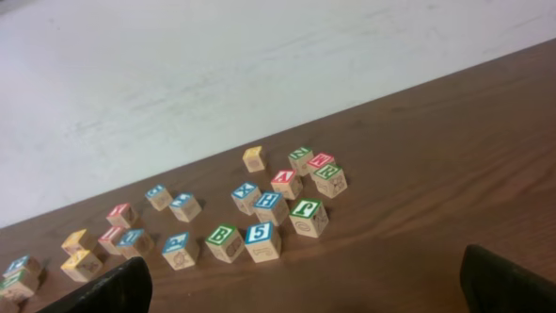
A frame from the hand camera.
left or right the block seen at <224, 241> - left
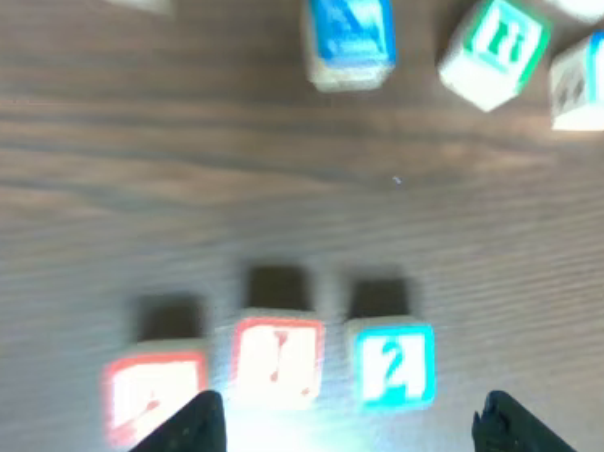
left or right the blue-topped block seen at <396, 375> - right
